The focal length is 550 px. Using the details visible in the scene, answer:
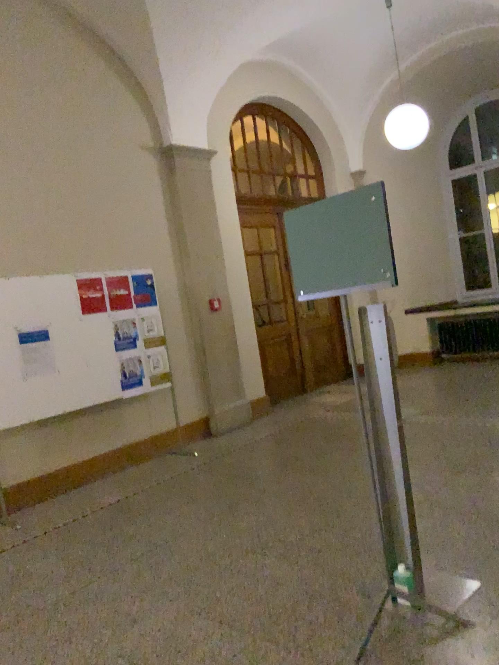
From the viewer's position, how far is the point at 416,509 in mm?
3459

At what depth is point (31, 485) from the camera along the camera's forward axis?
4.83m

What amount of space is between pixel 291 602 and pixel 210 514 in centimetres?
139

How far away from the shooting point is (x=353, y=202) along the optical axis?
2182 mm

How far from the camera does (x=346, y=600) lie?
2.57 m

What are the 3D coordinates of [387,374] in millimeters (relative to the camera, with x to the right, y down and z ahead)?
(634, 223, 2525)

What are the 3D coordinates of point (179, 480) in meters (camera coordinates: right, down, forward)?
(-0.60, 1.36, 4.86)

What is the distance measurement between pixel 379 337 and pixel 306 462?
266 cm

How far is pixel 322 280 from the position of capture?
232cm

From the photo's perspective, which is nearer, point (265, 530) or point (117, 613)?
point (117, 613)

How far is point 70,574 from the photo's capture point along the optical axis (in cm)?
328

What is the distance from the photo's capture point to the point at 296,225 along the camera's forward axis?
239 cm

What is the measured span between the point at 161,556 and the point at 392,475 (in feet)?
5.35

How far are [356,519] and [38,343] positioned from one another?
2899 mm

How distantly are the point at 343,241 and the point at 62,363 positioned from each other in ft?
10.9

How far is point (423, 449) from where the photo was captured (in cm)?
470

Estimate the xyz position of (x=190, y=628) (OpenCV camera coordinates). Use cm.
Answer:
(-27, 139, 255)

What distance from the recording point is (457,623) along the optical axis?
2.30 m

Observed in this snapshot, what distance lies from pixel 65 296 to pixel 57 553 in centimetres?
218
